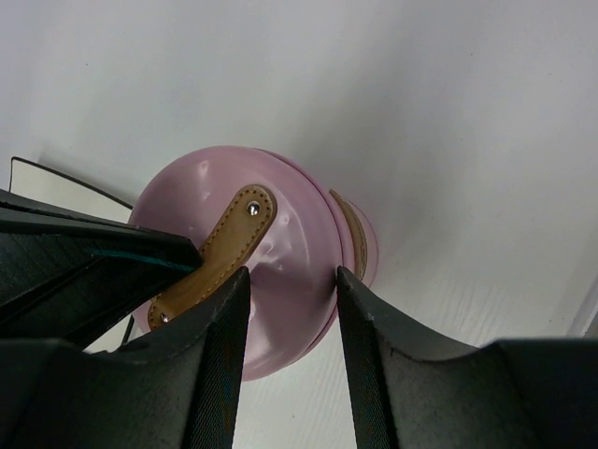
The depth at the surface at 367,364 is 8.3 centimeters.
The photo places the surface at 476,335 at a depth of 26.4 centimeters.
Between the surface at 15,240 and the surface at 449,242, the one lying at greater depth is the surface at 449,242.
In this image, the depth of the surface at 519,146 is roughly 26.1 centimeters.
The surface at 363,72 appears at a camera distance of 30.1 centimeters.
The surface at 134,70 sits 38.2 centimeters from the camera.
